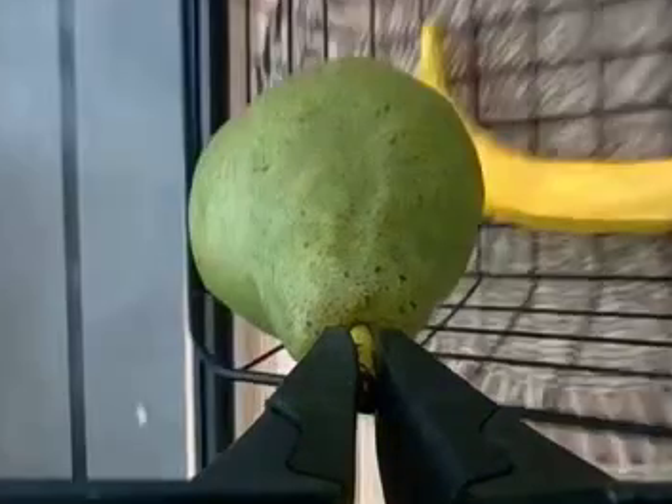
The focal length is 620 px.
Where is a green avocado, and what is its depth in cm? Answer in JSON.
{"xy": [337, 206], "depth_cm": 12.0}
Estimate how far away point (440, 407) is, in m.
0.074
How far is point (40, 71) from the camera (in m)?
1.836
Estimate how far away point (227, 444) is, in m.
0.411
